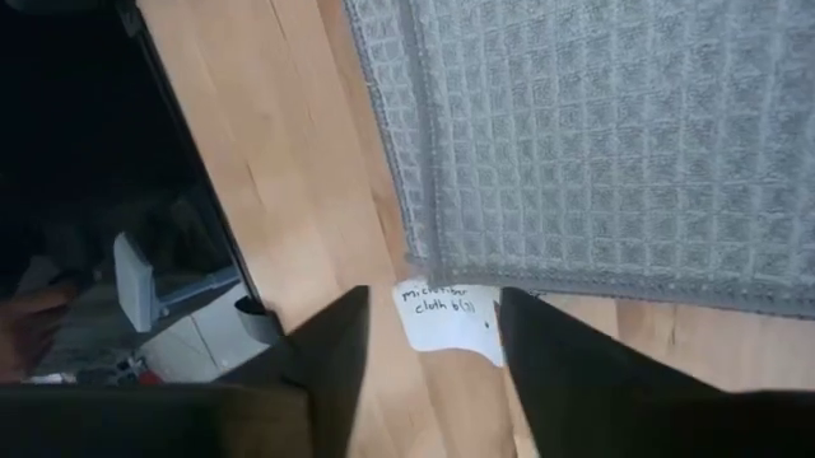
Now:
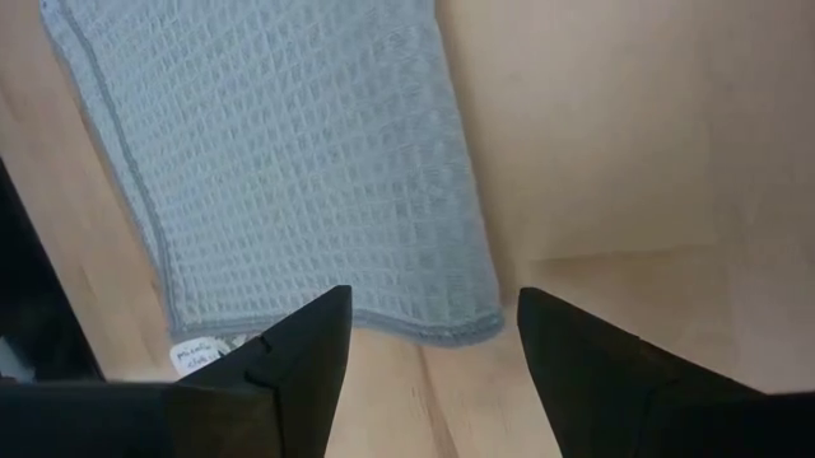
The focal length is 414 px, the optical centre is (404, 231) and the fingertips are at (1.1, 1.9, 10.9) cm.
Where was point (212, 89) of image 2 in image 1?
out of view
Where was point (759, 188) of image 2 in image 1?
out of view
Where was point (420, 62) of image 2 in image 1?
out of view
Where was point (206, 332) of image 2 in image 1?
[491, 280]
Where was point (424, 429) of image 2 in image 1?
out of view
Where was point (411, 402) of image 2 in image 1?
out of view
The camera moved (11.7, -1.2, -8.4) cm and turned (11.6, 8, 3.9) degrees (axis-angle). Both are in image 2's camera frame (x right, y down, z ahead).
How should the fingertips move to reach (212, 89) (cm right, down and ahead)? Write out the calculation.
Same point in image 1: out of view, so can't triangulate
Depth by eye ≈ 17.2 cm
Right of the camera = (x - centre x) · depth / focal length = (212 - 404) · 17.2 / 414 = -8.0 cm
Down from the camera = (y - centre y) · depth / focal length = (89 - 231) · 17.2 / 414 = -5.9 cm
Offset = (right, down, depth) - fingertips = (-8.0, -5.9, 17.2) - (1.1, 1.9, 10.9) = (-9.1, -7.8, 6.3) cm
Is that point where the fingertips would close? no
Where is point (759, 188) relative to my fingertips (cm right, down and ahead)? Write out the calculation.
Same point in image 1: out of view, so can't triangulate
Depth by eye ≈ 9.3 cm
Right of the camera = (x - centre x) · depth / focal length = (759 - 404) · 9.3 / 414 = 8.0 cm
Down from the camera = (y - centre y) · depth / focal length = (188 - 231) · 9.3 / 414 = -1.0 cm
Offset = (right, down, depth) - fingertips = (8.0, -1.0, 9.3) - (1.1, 1.9, 10.9) = (6.9, -2.9, -1.6) cm
Is that point where the fingertips would close? no
